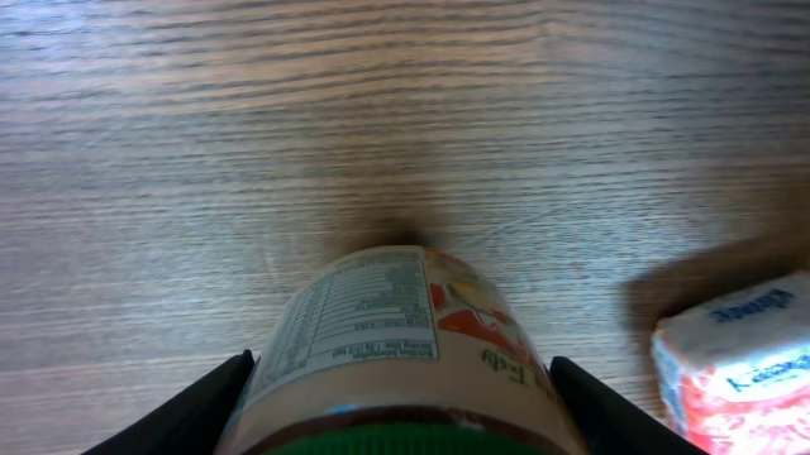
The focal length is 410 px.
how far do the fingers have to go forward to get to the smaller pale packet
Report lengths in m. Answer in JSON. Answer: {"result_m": 0.032}
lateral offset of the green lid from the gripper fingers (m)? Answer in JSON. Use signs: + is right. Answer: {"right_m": -0.002}
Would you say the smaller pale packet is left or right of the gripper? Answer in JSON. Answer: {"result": "right"}
